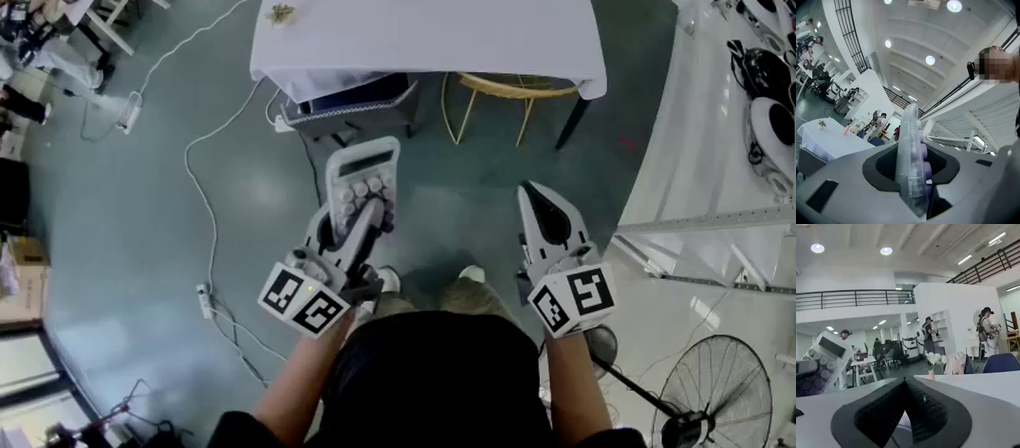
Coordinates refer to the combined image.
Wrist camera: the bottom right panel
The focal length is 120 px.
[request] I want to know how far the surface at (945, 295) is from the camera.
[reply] 424 cm
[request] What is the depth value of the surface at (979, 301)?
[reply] 314 cm
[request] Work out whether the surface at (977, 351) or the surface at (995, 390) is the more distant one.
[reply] the surface at (977, 351)
